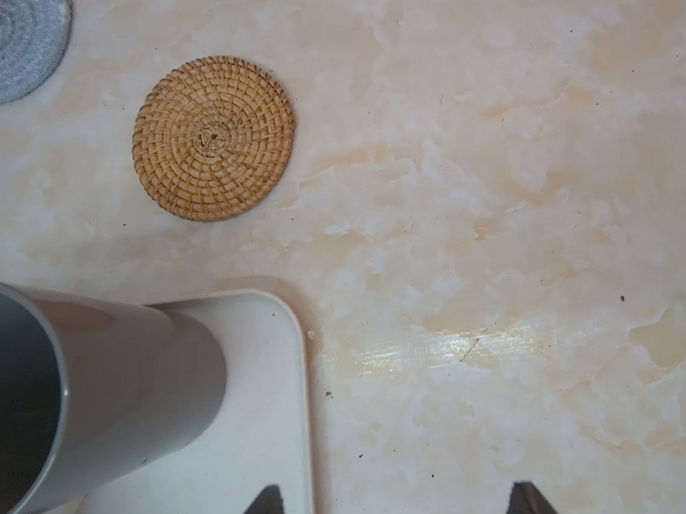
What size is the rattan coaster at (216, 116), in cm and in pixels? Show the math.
Actual size ≈ 10.7 cm
Edge pixels: (199, 220), (226, 57)
Size in pixels = √((226 - 199)² + (220 - 57)²) = 165 px
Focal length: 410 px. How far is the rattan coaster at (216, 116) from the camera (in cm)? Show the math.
Distance = focal length × actual size / size in pixels = 410 × 10.7 / 165 = 26.6 cm
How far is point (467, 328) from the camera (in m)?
0.24
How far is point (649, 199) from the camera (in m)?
0.25
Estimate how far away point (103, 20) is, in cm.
29.1
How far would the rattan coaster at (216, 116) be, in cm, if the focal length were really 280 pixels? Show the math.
Distance = focal length × actual size / size in pixels = 280 × 10.7 / 165 = 18.2 cm
